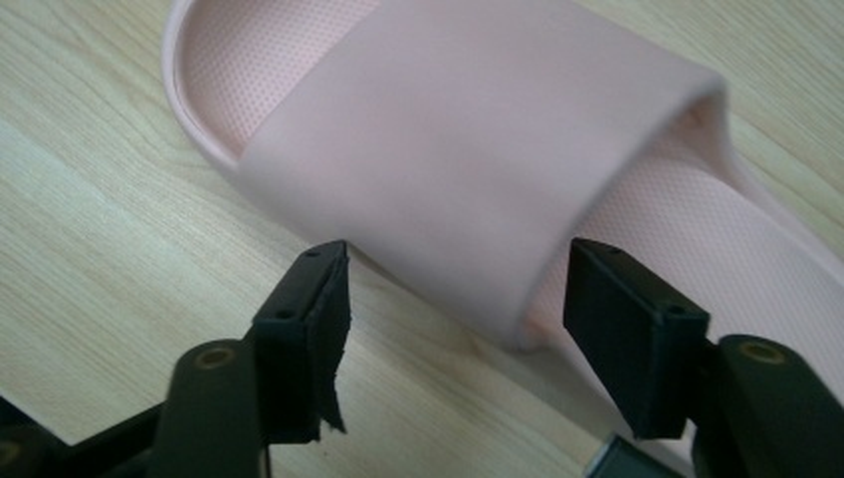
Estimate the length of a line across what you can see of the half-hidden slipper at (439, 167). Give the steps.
Physical size ≈ 21.8 cm
Edge pixels: (190, 136), (785, 210)
Size in the image = √((785 − 190)² + (210 − 136)²) = 600 px
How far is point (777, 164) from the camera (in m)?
0.16
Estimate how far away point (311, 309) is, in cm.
7.5
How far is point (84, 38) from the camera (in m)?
0.16
